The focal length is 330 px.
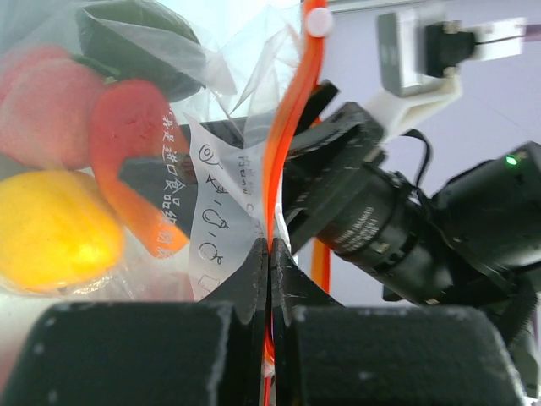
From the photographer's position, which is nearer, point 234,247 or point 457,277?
point 234,247

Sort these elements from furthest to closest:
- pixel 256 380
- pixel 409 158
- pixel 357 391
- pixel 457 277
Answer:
pixel 409 158 → pixel 457 277 → pixel 256 380 → pixel 357 391

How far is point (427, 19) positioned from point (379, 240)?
0.11 metres

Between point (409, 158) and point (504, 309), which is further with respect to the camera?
point (409, 158)

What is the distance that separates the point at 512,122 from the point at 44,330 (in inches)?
28.68

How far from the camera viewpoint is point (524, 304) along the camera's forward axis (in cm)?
17.9

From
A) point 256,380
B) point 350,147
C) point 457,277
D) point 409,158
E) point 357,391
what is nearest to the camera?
point 357,391

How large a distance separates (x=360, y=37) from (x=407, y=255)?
0.59 metres

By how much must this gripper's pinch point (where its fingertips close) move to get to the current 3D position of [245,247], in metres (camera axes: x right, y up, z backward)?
(-0.011, -0.005, -0.008)

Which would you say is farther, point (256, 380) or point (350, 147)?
point (350, 147)

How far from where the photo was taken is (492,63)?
581mm

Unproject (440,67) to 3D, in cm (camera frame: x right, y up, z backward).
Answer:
(8.2, 6.4, -16.3)

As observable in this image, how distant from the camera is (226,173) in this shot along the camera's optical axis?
15.9cm

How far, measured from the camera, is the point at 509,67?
572 millimetres

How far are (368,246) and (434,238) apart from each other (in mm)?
39

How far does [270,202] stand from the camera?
143 millimetres

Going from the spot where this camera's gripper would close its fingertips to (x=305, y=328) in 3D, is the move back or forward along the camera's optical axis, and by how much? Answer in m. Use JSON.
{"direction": "back", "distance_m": 0.114}

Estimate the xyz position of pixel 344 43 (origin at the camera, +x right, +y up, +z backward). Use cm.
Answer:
(14.4, 30.9, -66.9)

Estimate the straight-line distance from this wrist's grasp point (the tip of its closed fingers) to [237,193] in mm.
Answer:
27

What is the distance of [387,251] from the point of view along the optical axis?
0.19 m

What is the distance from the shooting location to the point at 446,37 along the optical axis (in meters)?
0.16

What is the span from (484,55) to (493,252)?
99mm

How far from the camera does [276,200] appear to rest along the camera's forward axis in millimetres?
146

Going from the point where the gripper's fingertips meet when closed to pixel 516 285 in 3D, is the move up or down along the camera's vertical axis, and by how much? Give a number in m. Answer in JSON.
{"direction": "down", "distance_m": 0.030}

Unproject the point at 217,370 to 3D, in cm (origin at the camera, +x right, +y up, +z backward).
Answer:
(-0.6, -1.8, -3.4)

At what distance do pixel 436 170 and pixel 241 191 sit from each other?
0.61 m

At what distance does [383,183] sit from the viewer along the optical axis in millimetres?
177
